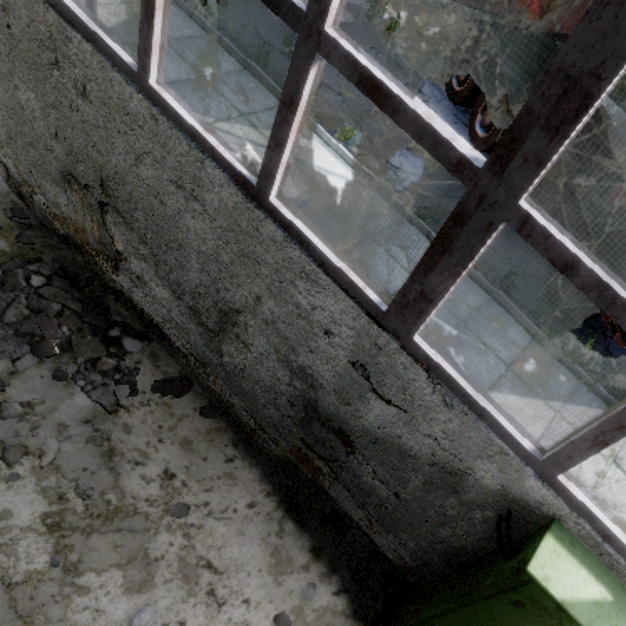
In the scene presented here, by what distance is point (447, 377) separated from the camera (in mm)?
3516

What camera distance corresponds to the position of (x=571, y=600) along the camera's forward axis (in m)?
2.94

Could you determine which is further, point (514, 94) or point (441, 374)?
point (514, 94)

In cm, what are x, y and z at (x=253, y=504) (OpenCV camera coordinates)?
(-59, 195, 528)

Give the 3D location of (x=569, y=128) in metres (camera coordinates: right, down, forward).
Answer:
(1.17, -0.82, 2.43)

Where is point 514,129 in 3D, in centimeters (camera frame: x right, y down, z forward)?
(97, -86, 260)

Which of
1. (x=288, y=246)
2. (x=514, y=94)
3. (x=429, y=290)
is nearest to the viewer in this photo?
(x=429, y=290)

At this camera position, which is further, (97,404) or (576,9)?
(576,9)

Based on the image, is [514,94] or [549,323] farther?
[514,94]

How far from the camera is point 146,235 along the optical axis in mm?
5256

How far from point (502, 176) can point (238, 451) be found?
13.1 ft

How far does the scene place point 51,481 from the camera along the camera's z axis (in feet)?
16.1

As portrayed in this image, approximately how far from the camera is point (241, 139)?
9.13m

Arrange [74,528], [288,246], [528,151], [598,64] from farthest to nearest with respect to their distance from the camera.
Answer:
[74,528] → [288,246] → [528,151] → [598,64]

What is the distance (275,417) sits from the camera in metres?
5.16

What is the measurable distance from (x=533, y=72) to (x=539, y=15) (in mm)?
1344

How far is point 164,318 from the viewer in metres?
5.76

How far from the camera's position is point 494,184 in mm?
2776

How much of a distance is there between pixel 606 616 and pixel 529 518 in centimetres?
75

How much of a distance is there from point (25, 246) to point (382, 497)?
4.79 m

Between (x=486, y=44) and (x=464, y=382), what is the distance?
33.3ft

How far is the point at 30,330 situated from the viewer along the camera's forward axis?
223 inches

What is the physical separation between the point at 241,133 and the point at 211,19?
328 cm
